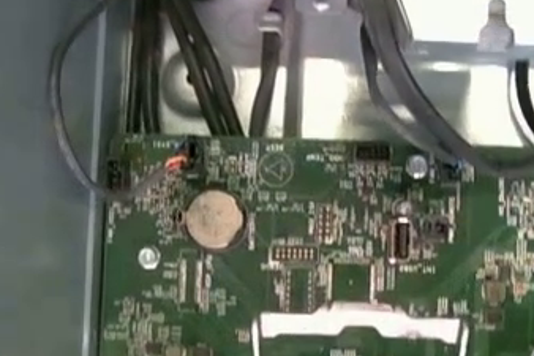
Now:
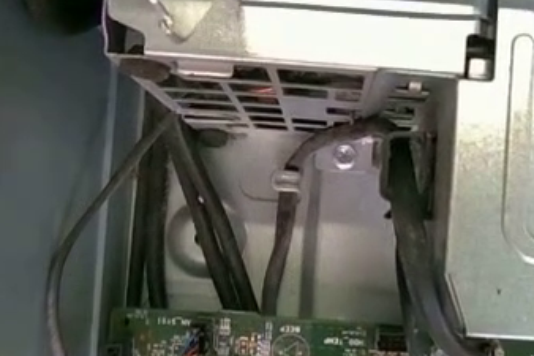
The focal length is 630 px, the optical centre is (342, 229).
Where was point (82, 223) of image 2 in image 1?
[82, 25]
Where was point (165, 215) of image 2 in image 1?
[158, 62]
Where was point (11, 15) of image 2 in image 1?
out of view
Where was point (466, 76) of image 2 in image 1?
out of view
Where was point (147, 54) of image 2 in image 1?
out of view
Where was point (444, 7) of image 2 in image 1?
out of view
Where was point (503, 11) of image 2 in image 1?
out of view
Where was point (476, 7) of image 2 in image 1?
out of view
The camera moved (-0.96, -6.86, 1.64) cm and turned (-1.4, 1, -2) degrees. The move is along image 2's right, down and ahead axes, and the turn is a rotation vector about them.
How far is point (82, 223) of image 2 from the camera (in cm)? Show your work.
In image 1: (82, 25)
Lens distortion: small
With the camera's turn undone = (82, 25) rotated by (1.4, -1, 2) degrees = (74, -3)
Shift in y = -3 - 223 = -226 px
Pixels from centre = -3 - 229 = -232 px
Depth = (focal length · move down - pixels from centre · move ahead) / shift = (630 · (-6.86) - (-232) · 1.64) / (-226) = (-4321.8 - (-380.48)) / (-226) = -3941.32 / (-226) = 17.4 cm
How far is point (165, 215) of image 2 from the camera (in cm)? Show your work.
In image 1: (158, 62)
Lens distortion: small
With the camera's turn undone = (158, 62) rotated by (1.4, -1, 2) degrees = (151, 38)
Shift in y = 38 - 215 = -177 px
Pixels from centre = 38 - 229 = -191 px
Depth = (focal length · move down - pixels from centre · move ahead) / shift = (630 · (-6.86) - (-191) · 1.64) / (-177) = (-4321.8 - (-313.24)) / (-177) = -4008.56 / (-177) = 22.6 cm
